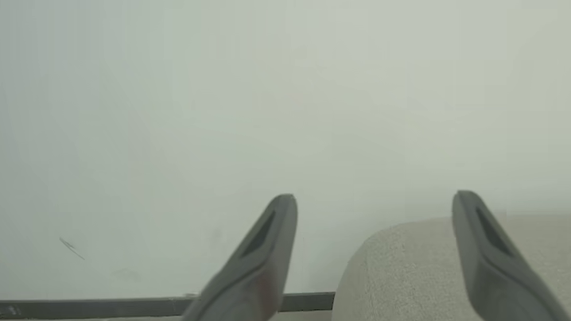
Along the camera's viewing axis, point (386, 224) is 72.4 centimetres out.
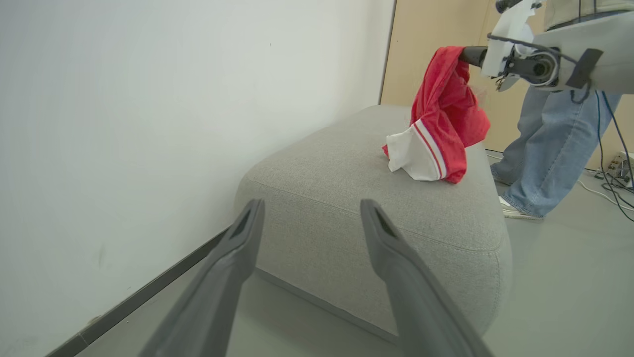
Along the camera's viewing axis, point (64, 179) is 42.8 centimetres out.
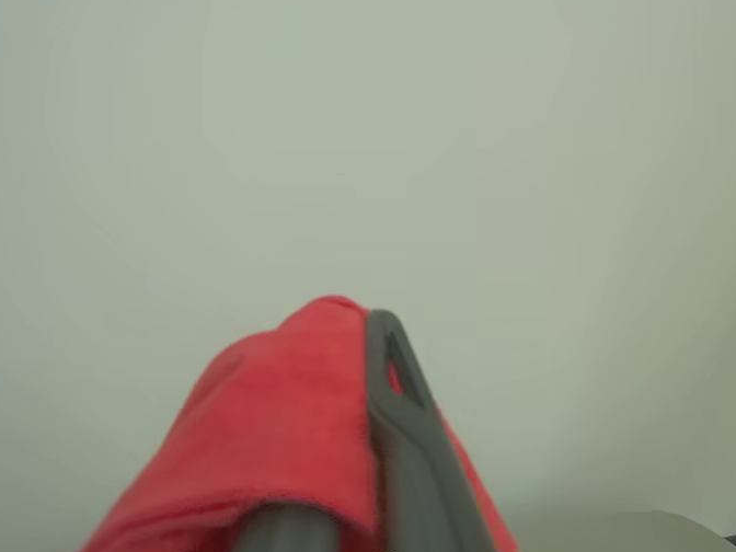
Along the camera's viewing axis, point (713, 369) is 100.5 centimetres out.
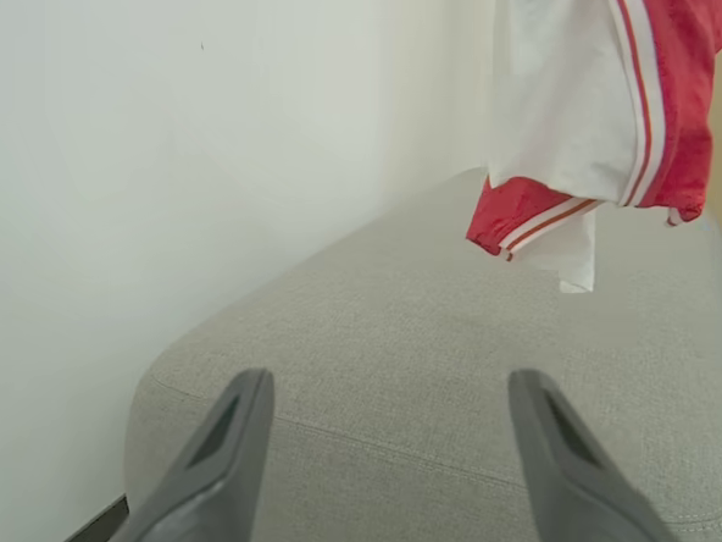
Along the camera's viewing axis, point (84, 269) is 74.3 centimetres out.
